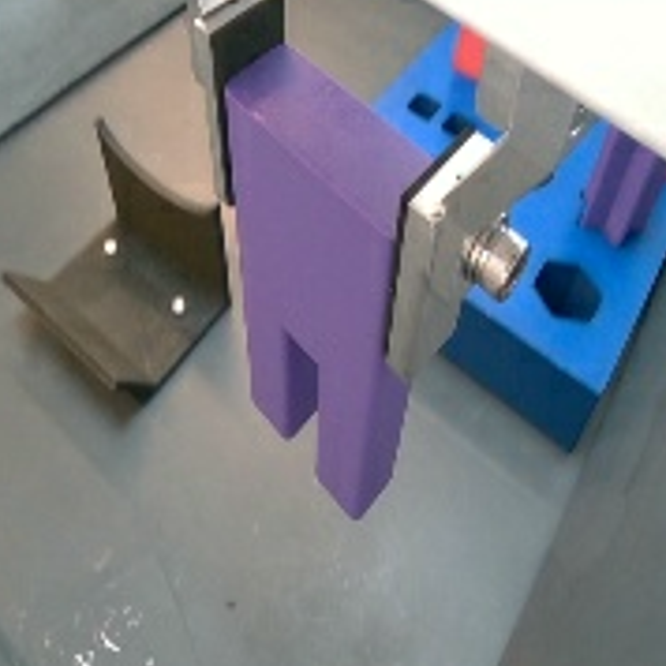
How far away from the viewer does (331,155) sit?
0.414 ft

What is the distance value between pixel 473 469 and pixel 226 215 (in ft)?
0.819

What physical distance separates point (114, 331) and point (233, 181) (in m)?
0.295

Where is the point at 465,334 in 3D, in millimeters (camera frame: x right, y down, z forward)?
(88, 1, 397)

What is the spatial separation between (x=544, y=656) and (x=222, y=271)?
10.56 inches

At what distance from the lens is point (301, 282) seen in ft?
0.481

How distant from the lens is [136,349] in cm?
40.4

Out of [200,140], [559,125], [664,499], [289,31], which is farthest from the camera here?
[289,31]

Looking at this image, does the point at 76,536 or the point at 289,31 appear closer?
the point at 76,536

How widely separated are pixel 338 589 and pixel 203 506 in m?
0.091

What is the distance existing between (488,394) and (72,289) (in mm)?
308

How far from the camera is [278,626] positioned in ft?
1.057

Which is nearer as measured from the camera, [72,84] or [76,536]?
[76,536]

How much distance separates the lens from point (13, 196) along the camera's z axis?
1.602 ft

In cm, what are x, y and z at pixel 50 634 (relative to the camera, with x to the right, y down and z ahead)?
(-15.9, 12.7, 31.3)

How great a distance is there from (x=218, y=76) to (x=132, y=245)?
1.129 feet

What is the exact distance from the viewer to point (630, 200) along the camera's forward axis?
0.390 metres

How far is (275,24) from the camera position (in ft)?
0.455

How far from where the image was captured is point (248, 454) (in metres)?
0.375

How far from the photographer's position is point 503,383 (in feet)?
1.296

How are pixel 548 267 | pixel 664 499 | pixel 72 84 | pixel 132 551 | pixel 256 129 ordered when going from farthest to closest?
pixel 72 84 → pixel 548 267 → pixel 132 551 → pixel 664 499 → pixel 256 129

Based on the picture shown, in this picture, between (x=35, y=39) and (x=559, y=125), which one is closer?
(x=559, y=125)

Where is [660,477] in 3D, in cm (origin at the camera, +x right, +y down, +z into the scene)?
(17.9, 5.9, 32.6)
